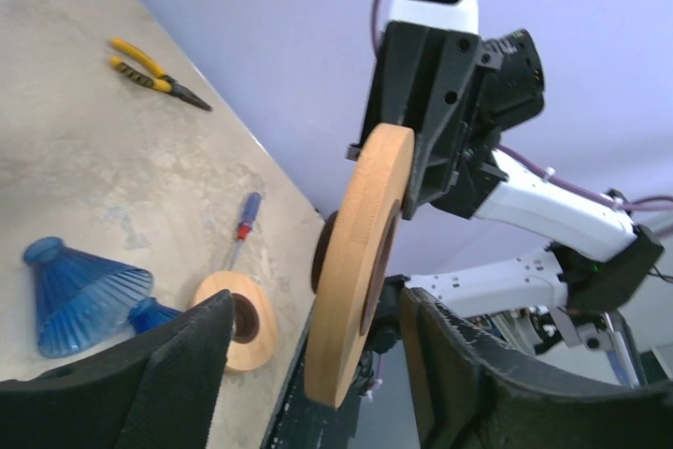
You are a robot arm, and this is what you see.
Question: What lateral correction lines the TCP up with the round wooden collar at column 350, row 267?
Answer: Roughly 1.0 centimetres to the right.

